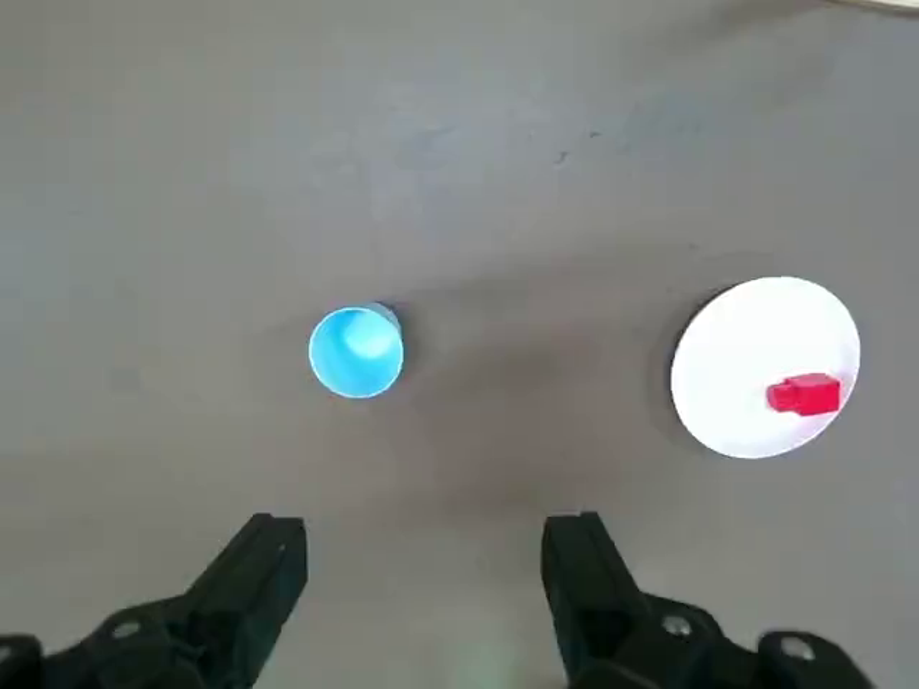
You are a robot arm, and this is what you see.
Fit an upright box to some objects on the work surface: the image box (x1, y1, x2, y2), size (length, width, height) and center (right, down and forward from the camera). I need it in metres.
- blue cup: [307, 303, 403, 399], [0.078, 0.077, 0.048], [-0.093, 0.004, 0.510] m
- white plate: [671, 277, 860, 459], [0.180, 0.180, 0.016], [0.298, 0.024, 0.540] m

